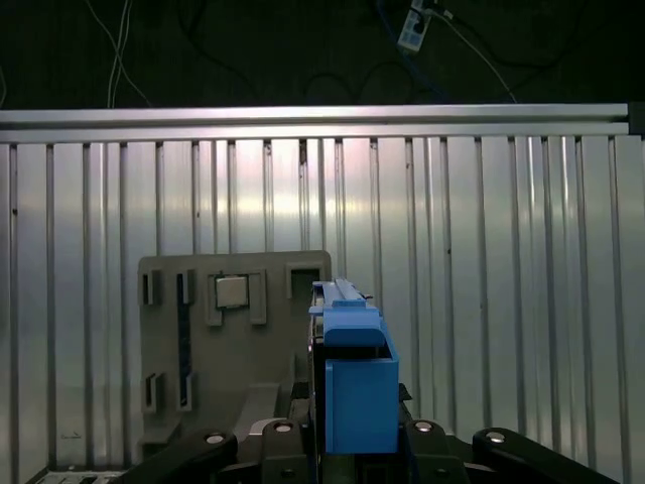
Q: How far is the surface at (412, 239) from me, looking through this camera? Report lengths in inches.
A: From where the picture was taken, the surface at (412, 239) is about 17.9 in away.
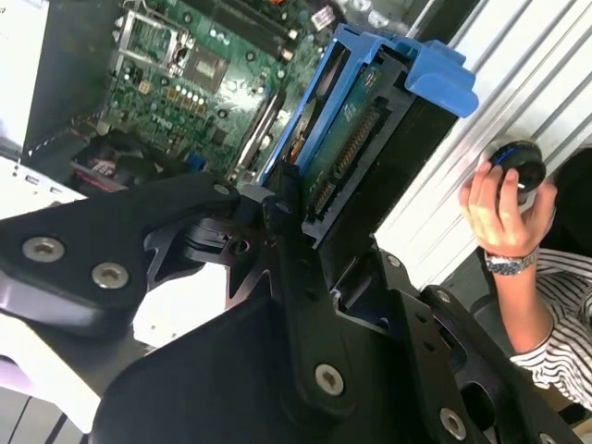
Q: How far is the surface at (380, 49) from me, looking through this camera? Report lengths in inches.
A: From where the picture was taken, the surface at (380, 49) is about 4.5 in away.
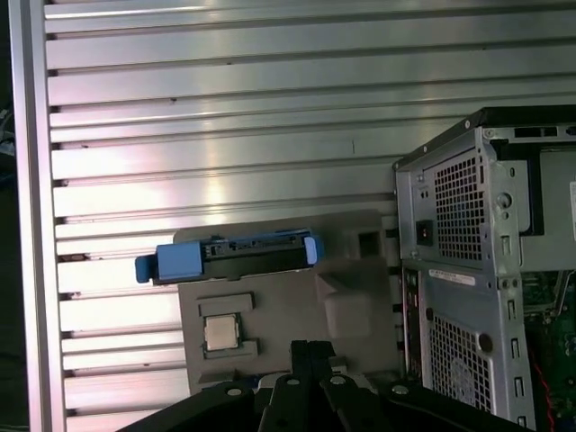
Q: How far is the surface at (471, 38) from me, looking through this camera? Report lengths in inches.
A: From where the picture was taken, the surface at (471, 38) is about 15.5 in away.
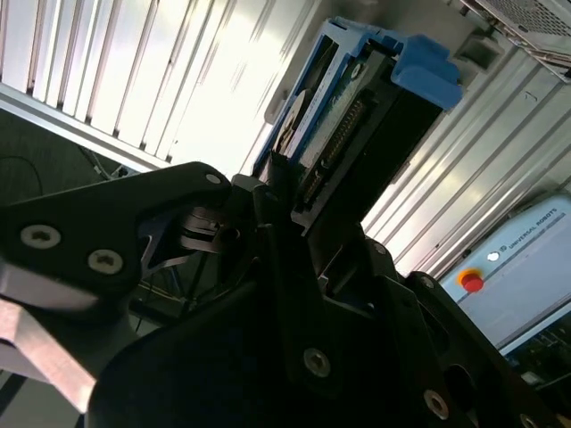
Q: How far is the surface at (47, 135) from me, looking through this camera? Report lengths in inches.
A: From where the picture was taken, the surface at (47, 135) is about 54.7 in away.
